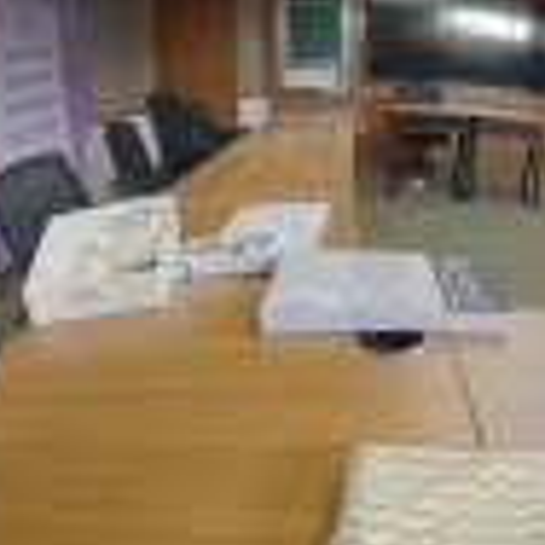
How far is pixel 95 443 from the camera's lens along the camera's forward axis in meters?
0.431

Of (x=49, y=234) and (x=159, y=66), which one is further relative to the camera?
(x=159, y=66)

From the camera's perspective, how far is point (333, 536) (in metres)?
0.283

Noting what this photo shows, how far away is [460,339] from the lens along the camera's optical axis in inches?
20.79

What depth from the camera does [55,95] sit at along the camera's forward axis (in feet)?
13.109

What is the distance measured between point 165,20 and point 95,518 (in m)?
6.233

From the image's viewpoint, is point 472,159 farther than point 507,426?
Yes

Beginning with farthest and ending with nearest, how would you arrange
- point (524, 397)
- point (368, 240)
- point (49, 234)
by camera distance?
1. point (368, 240)
2. point (49, 234)
3. point (524, 397)

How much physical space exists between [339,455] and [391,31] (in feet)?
18.764

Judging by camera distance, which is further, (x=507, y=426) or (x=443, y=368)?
(x=443, y=368)

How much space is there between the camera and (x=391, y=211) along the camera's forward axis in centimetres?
366.0

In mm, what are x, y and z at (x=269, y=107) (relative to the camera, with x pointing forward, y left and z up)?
(5755, 107, 1955)

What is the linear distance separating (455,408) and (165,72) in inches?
240.38

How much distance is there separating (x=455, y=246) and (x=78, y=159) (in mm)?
3471

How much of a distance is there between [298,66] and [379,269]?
211.98 inches

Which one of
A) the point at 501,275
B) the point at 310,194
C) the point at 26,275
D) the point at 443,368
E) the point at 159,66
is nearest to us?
the point at 443,368

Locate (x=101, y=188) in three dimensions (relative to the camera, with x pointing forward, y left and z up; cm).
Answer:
(492.2, 174.3, 92.7)

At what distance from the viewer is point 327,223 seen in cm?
96.3

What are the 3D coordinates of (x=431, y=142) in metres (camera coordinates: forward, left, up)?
(4.330, -1.349, 1.228)

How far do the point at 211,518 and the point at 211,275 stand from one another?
0.466 m

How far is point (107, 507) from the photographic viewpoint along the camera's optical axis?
0.356m

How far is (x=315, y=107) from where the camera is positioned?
18.523ft

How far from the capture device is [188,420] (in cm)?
44.6
